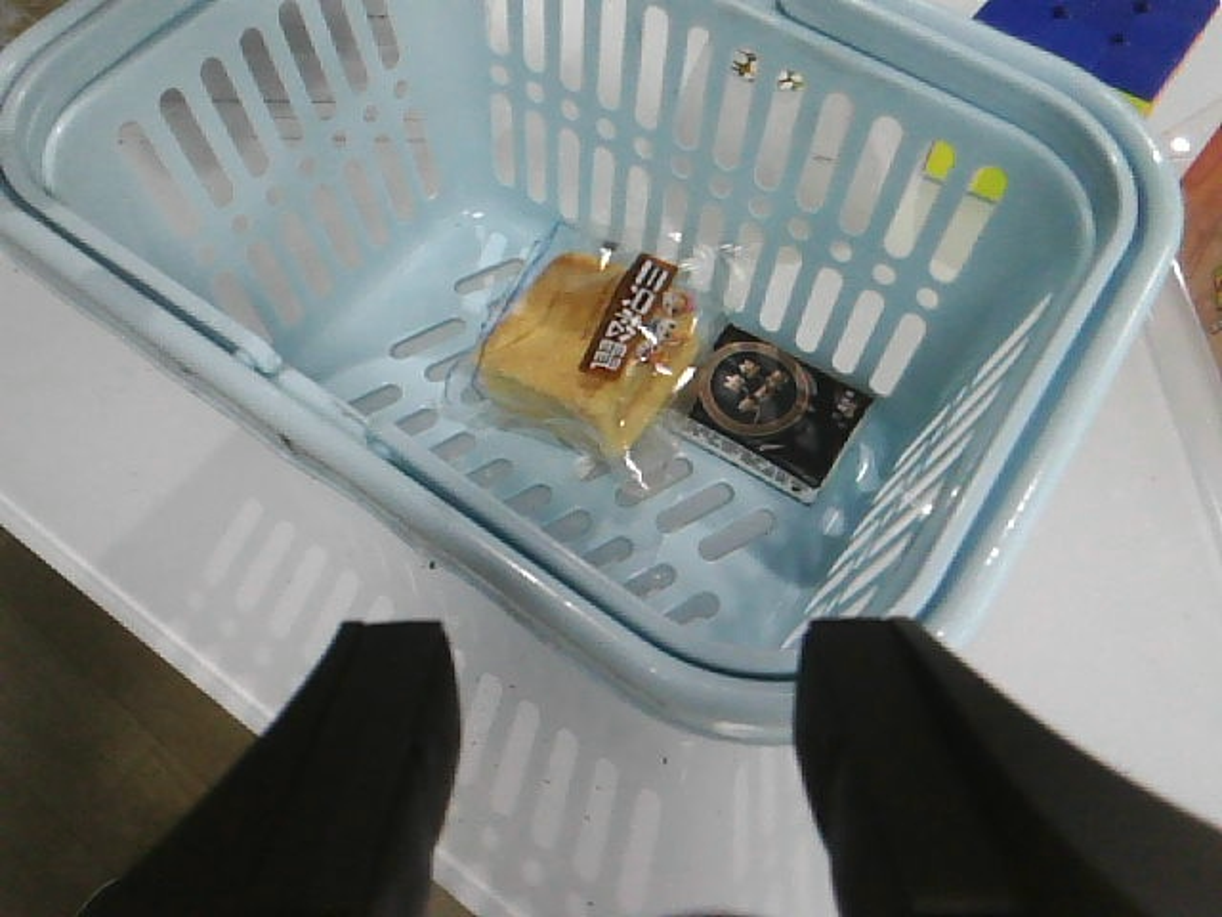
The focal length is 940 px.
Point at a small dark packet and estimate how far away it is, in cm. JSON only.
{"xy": [774, 415], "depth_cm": 40.7}
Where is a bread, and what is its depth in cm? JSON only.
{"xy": [537, 373], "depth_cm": 38.6}
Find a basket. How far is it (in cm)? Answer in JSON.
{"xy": [294, 191], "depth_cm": 39.0}
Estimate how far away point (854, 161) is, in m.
0.339
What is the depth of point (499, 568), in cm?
21.1
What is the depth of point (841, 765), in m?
0.096
